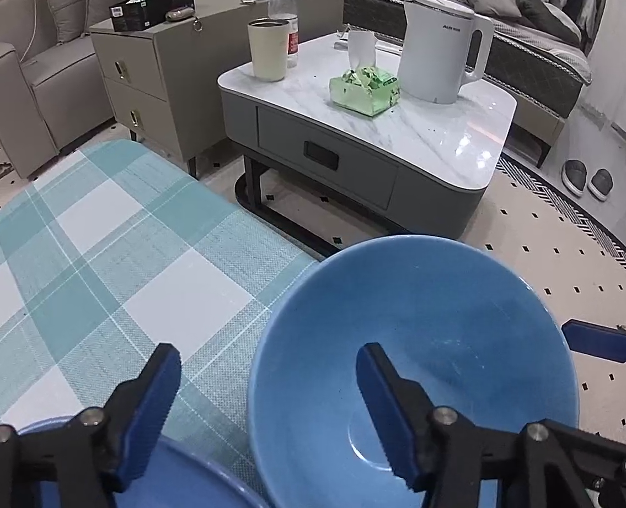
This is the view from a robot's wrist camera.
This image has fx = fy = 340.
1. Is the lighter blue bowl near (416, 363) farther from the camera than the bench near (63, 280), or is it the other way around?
the bench
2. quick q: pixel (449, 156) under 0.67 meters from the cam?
yes
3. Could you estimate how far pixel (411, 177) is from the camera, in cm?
about 51.9 centimeters
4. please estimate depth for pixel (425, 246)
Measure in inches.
about 7.0 inches
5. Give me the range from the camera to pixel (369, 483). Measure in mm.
about 147 millimeters
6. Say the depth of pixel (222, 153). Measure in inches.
about 41.1 inches
